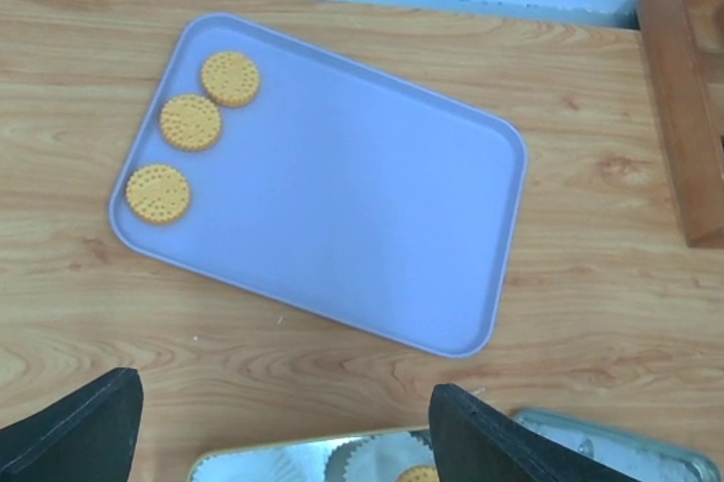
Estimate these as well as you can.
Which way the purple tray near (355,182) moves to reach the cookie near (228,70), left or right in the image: left.
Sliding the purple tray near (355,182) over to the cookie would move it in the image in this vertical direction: up.
